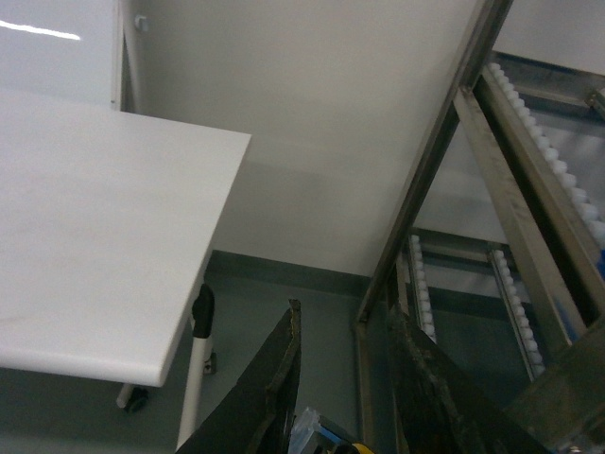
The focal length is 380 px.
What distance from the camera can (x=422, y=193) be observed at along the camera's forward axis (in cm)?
92.0

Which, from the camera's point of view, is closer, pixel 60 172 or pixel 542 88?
pixel 60 172

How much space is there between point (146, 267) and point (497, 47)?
3.089ft

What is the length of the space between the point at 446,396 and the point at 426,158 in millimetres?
856

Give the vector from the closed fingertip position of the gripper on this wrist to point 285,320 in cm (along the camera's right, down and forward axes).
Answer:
(-1.5, -0.3, -1.0)

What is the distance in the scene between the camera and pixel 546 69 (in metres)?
0.93

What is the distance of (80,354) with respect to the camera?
31.7cm

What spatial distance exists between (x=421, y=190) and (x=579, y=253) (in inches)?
18.98

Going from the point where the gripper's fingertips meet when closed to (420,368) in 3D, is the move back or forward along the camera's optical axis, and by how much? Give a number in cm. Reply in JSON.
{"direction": "back", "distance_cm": 2.5}

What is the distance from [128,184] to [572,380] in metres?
0.56

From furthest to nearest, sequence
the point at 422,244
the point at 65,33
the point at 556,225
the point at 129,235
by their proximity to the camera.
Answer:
1. the point at 422,244
2. the point at 65,33
3. the point at 556,225
4. the point at 129,235

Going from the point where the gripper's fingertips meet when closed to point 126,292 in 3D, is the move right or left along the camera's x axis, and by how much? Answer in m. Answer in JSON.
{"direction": "left", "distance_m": 0.192}

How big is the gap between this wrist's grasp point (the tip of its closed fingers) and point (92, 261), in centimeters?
37.9

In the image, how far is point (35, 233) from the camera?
41.3 centimetres

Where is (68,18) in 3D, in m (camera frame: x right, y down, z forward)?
(-0.411, -0.371, 0.639)

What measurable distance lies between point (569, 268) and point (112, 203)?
0.57 meters

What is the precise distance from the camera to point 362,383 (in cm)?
107.2

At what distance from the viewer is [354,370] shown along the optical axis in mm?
1176

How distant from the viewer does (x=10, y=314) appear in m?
0.33

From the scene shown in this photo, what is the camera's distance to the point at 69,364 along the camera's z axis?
31.1cm

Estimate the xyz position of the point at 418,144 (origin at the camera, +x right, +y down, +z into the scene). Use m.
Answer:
(0.292, -0.252, 1.033)

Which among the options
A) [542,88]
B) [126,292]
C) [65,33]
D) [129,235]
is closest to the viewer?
[126,292]

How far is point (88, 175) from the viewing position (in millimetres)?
513

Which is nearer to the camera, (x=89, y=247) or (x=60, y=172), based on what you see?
(x=89, y=247)

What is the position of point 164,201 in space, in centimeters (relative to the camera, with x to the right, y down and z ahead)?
(-19.1, -4.6, 49.6)

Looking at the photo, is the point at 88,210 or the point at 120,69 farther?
the point at 120,69

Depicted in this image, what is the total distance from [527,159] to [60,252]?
25.36 inches
